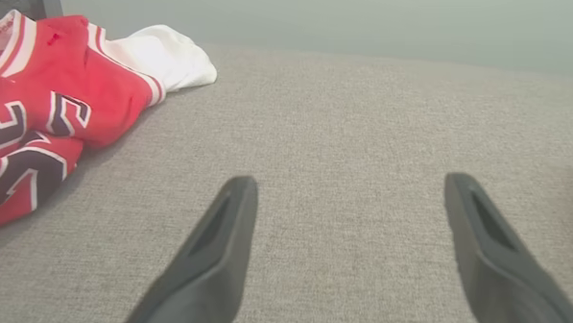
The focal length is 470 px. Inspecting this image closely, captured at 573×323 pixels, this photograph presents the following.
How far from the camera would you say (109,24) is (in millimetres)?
807

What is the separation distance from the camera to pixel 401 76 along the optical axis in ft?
1.430

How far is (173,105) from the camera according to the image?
1.185 feet

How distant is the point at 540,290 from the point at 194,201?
0.728 ft

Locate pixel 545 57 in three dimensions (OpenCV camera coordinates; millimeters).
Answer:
(444, -180, 756)

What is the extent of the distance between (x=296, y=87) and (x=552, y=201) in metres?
0.218

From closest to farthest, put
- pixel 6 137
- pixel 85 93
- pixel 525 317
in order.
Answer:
pixel 525 317
pixel 6 137
pixel 85 93

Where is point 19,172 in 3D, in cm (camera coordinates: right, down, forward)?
(-12.5, 0.5, 24.3)

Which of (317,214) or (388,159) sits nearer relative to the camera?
(317,214)

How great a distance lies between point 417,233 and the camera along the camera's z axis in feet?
0.831

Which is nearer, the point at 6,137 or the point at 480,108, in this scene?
the point at 6,137

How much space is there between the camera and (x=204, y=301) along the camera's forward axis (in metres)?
0.078

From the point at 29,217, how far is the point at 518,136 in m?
0.318

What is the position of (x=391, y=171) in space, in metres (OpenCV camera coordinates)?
(0.066, 0.006, 0.296)

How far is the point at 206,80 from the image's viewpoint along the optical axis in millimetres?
394

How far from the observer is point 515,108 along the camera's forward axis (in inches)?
15.13

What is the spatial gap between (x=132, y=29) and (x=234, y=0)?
176mm

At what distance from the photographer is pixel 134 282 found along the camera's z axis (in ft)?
0.757

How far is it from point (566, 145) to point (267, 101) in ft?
0.758

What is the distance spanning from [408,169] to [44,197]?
0.205m

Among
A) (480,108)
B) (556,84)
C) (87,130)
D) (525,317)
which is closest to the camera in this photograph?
(525,317)

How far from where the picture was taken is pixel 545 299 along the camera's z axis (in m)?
0.067

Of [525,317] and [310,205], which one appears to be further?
[310,205]
